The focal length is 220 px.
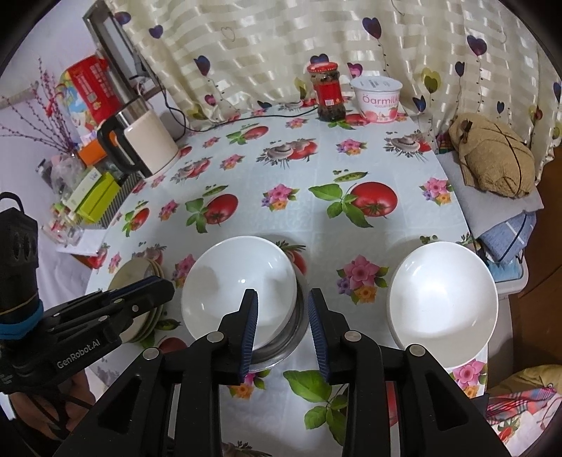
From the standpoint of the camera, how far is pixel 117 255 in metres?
0.393

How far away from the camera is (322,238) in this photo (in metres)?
0.267

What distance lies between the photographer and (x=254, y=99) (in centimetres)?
53.4

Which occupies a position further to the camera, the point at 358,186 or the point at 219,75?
the point at 219,75

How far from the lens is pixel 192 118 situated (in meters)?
0.572

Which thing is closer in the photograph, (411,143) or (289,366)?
(289,366)

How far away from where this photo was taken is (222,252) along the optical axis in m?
0.213

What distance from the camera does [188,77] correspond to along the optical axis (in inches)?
17.89

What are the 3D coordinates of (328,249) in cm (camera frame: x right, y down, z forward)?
(5.8, 1.2, 25.6)

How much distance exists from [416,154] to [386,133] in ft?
0.280

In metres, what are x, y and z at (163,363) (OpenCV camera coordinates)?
(-0.043, 0.045, 0.061)

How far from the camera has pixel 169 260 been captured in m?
0.326

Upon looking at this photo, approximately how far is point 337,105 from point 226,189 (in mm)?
296

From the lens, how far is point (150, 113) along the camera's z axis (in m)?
0.427

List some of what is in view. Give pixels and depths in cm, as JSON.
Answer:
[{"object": "steel dish", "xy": [281, 346], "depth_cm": 16.7}]

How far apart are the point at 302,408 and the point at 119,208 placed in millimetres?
683

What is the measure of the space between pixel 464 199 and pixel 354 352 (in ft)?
1.874

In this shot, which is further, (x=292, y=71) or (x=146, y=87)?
(x=146, y=87)
